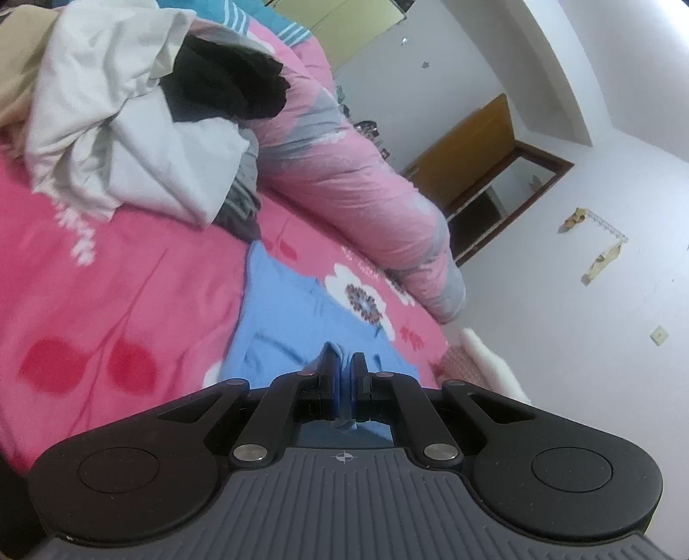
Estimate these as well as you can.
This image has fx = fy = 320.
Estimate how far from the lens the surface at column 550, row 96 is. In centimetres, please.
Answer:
215.1 centimetres
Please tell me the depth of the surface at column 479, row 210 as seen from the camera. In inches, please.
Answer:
118.9 inches
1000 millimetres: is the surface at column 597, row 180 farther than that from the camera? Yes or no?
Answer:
yes
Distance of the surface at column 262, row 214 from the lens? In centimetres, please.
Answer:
64.0 centimetres
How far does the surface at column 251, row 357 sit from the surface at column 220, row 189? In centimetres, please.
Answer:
24.3 centimetres
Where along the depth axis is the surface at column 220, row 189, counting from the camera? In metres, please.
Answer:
0.418 metres
